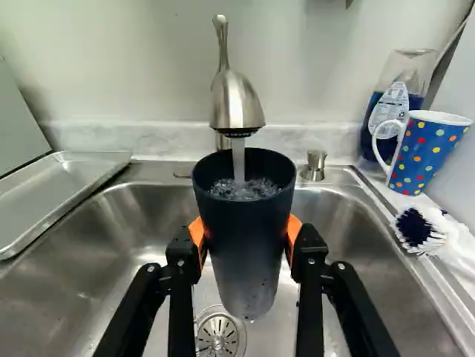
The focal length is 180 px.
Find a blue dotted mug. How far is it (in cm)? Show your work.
Pixel: (427, 152)
Edges: (386, 121), (442, 163)
Span in pixels = √((442 − 386)² + (163 − 121)²) = 70 px
Real span ≈ 11.6 cm
Distance from the camera = focal length × real span / span in pixels = 180 × 11.6 / 70 = 29.8 cm
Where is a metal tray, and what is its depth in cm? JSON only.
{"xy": [67, 189], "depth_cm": 43.7}
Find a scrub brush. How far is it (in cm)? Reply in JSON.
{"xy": [419, 229], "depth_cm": 22.4}
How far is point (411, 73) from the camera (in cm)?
32.6
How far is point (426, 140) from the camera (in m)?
0.284
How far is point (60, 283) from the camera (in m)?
0.282
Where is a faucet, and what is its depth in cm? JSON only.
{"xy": [235, 103], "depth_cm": 15.2}
